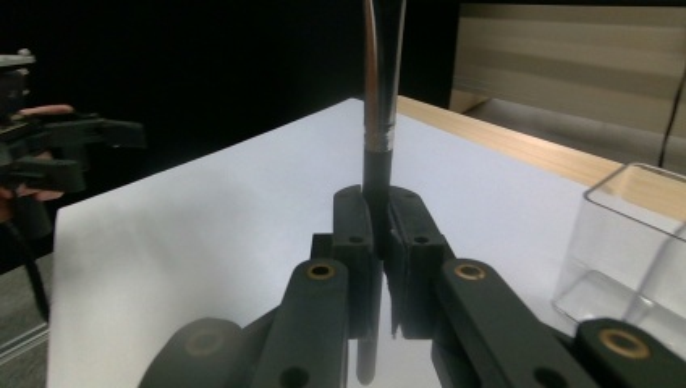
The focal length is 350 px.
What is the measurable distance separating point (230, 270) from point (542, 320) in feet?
0.875

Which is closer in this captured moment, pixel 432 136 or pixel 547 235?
pixel 547 235

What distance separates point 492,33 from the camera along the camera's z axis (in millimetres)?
1487

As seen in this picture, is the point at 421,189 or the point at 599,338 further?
the point at 421,189

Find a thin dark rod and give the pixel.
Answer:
(379,105)

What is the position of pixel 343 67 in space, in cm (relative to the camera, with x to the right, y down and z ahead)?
(0.5, -41.0, 114.4)

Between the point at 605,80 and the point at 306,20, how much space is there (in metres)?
1.061

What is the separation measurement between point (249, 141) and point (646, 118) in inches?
53.10

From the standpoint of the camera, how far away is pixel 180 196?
1.514 ft

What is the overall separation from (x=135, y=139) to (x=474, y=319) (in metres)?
0.372

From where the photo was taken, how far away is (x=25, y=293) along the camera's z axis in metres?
1.360

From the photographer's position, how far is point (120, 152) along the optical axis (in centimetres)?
85.3

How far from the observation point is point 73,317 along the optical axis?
314 millimetres

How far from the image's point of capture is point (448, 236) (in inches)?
13.14

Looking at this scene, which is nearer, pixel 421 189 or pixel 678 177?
pixel 678 177

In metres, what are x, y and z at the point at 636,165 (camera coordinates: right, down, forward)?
(0.188, -0.017, 0.222)

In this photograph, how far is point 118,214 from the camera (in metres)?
0.445

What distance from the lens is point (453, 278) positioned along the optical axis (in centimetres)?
6.6
